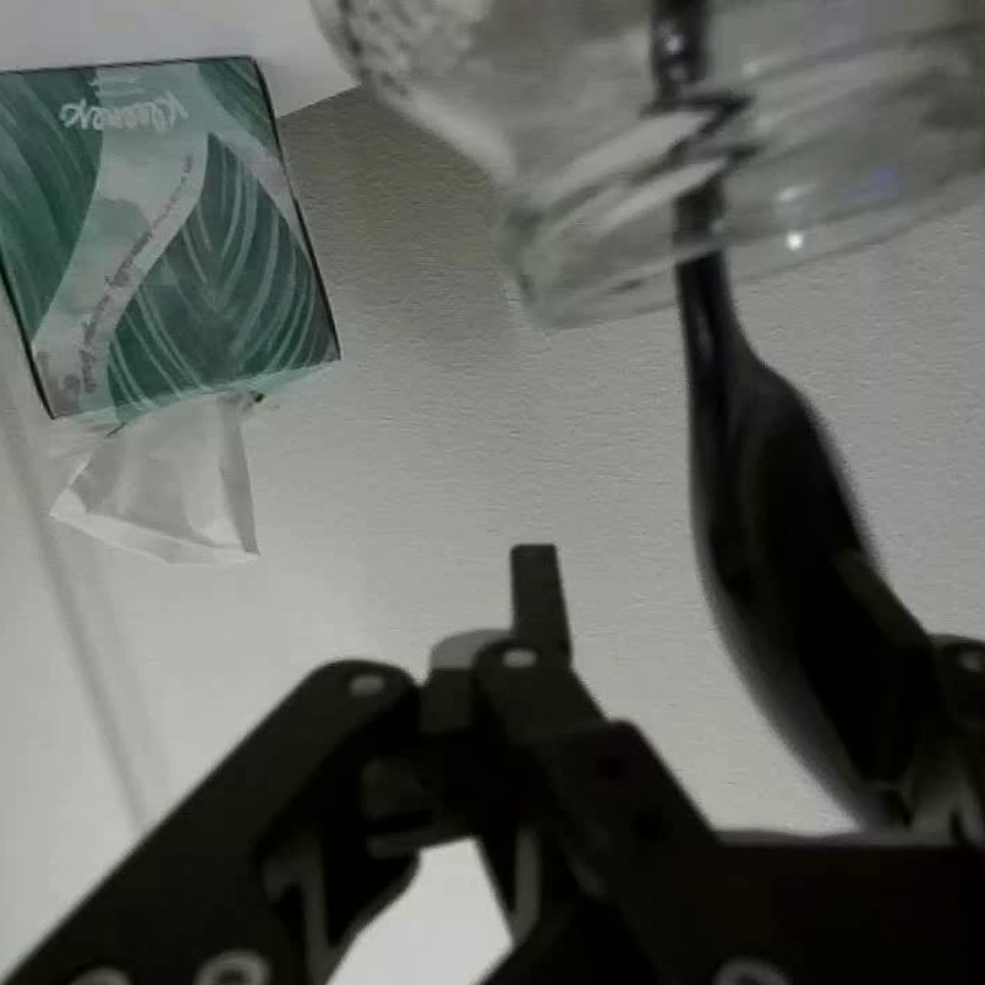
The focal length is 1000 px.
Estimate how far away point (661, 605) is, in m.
0.662
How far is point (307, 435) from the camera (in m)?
0.703
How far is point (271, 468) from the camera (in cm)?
71.3
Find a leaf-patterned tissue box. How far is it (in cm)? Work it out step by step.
Position in the image: (153, 255)
Edge pixels: (110, 65), (187, 395)
Span in the image = √((187 − 110)² + (395 − 65)²) = 339 px
True span ≈ 12.5 cm
Depth = focal length × true span ÷ span in the image = 1000 × 12.5 ÷ 339 = 36.9 cm
